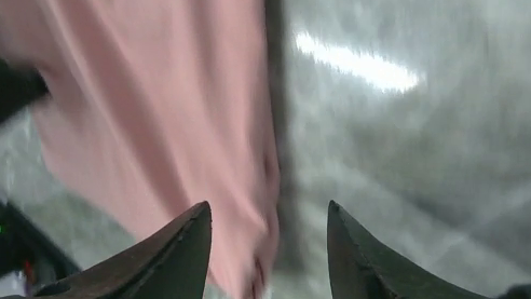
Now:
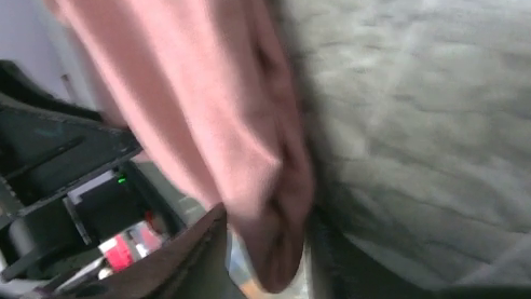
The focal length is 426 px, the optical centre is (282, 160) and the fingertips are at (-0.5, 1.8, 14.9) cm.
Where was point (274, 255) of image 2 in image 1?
[251, 295]
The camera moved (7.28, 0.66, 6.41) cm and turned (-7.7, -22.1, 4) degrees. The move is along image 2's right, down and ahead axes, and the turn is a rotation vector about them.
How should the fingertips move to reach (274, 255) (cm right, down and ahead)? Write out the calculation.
Match in image 1: (251, 295)
Lens distortion: small
Without the rotation = (251, 295) rotated by (7.7, 22.1, -4) degrees = (426, 235)
Disparity in x = 426 - 274 = 152 px
Pixels from centre = 426 - 282 = 144 px
Depth = (focal length · move right - pixels from centre · move ahead) / disparity = (426 · 7.28 - 144 · 6.41) / 152 = (3101.28 - 923.04) / 152 = 2178.24 / 152 = 14.3 cm
Right of the camera = (x - centre x) · depth / focal length = (274 - 282) · 14.3 / 426 = -0.3 cm
Down from the camera = (y - centre y) · depth / focal length = (255 - 160) · 14.3 / 426 = 3.2 cm
Offset = (right, down, depth) - fingertips = (-0.3, 3.2, 14.3) - (-0.5, 1.8, 14.9) = (0.2, 1.4, -0.6) cm
Would the fingertips close on that exact spot? yes
